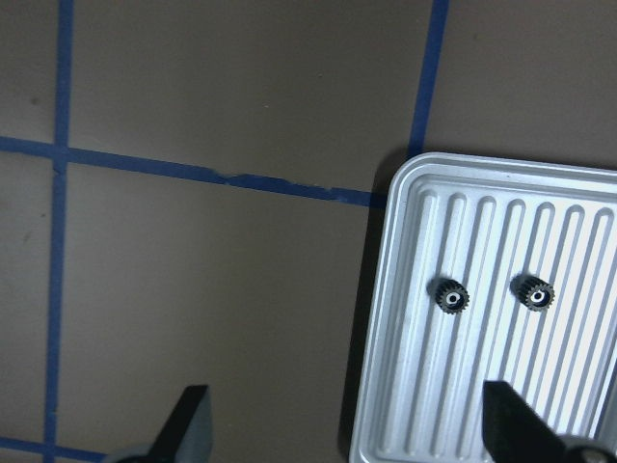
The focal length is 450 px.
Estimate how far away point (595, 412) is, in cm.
33.2
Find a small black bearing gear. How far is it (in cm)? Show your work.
Pixel: (450, 294)
Endpoints: (439, 284), (464, 309)
Size in the image = √((464 − 439)² + (309 − 284)²) = 35 px
Physical size ≈ 2.3 cm
Distance from the camera = focal length × physical size / size in the image = 450 × 2.3 / 35 = 29.6 cm
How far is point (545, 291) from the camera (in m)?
0.302
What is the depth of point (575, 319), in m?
0.316
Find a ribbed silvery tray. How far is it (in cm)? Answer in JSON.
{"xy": [480, 222], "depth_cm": 30.4}
